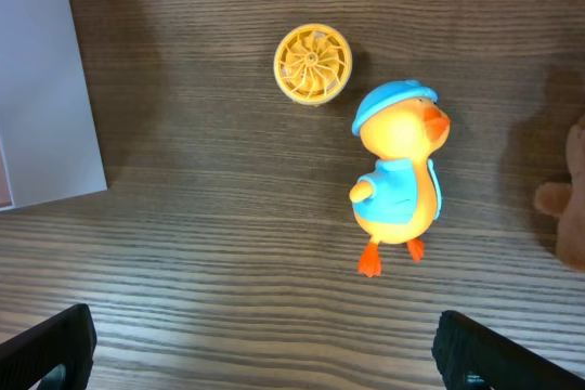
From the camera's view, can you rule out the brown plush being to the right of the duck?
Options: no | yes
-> no
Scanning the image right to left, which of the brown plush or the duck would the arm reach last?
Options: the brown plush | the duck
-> the duck
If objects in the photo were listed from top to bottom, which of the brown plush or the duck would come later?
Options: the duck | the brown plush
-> the brown plush
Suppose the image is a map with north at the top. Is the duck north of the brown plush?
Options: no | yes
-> yes
